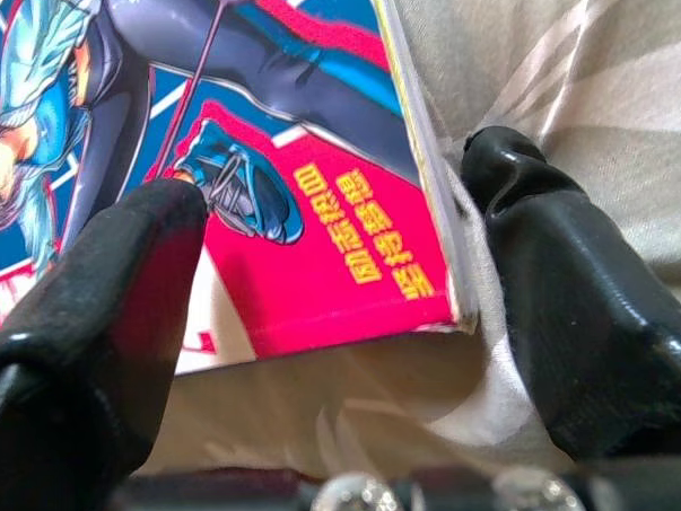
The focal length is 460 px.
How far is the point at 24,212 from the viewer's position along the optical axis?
0.152m

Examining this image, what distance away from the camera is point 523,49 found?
9.7 cm

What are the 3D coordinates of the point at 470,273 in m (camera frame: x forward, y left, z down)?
(0.084, -0.024, 0.003)

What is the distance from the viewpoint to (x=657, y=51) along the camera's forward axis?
83 mm

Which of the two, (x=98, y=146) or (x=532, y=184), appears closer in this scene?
(x=532, y=184)

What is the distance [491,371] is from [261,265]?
54mm

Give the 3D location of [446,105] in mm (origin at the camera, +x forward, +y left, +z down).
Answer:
(108, -25, -36)

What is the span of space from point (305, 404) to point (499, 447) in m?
0.064

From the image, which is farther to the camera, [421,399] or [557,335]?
[421,399]

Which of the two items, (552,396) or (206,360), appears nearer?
(552,396)

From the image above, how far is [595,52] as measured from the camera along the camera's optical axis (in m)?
0.089

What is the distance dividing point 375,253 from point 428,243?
0.011 metres

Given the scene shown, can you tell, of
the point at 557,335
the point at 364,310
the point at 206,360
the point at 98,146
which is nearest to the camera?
the point at 557,335

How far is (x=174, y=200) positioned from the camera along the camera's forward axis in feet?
0.253

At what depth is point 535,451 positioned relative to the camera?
0.275 feet

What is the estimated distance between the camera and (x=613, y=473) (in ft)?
0.160

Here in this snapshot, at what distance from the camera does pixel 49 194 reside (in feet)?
0.480

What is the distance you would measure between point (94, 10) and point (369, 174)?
103mm

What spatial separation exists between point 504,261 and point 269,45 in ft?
0.222

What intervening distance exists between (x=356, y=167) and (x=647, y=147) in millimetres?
57

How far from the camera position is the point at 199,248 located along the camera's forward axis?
9.2cm

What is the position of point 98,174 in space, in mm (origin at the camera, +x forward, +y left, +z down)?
(135, 74, -25)

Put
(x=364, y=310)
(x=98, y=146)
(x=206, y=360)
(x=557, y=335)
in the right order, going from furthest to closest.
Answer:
1. (x=98, y=146)
2. (x=206, y=360)
3. (x=364, y=310)
4. (x=557, y=335)
